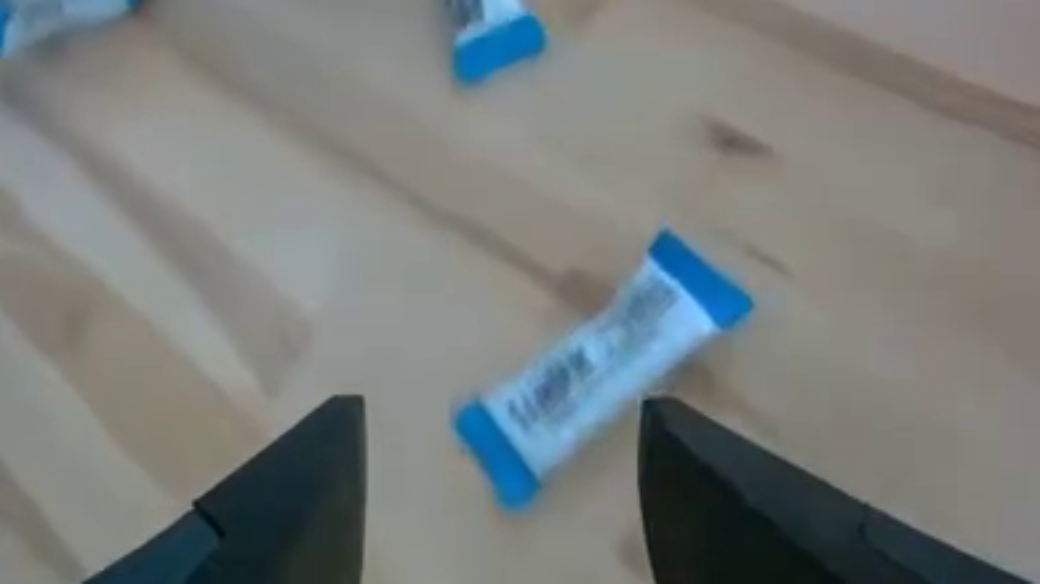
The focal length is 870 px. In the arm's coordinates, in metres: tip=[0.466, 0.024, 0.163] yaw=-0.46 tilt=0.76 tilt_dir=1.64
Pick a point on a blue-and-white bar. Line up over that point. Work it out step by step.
Blue-and-white bar: at (604, 366)
Where the gripper would land: (720, 506)
Offset right in the picture ~ -0.028 m
Offset up in the picture ~ 0.041 m
Picture right, in the arm's axes = (cos(yaw), sin(yaw)) = (cos(-0.46), sin(-0.46)) = (0.896, -0.444)
Picture up, in the arm's axes = (-sin(yaw), cos(yaw)) = (0.444, 0.896)
Move = offset right * picture right + offset up * picture up = -0.028 * (0.896, -0.444) + 0.041 * (0.444, 0.896) = (-0.007, 0.049) m
New position = tip + move = (0.466, 0.024) + (-0.007, 0.049) = (0.459, 0.073) m
Length of the move = sqrt((-0.007)**2 + 0.049**2) = 0.049 m
Already lined up (within 0.02 m)? 0.049 >= 0.02, so no
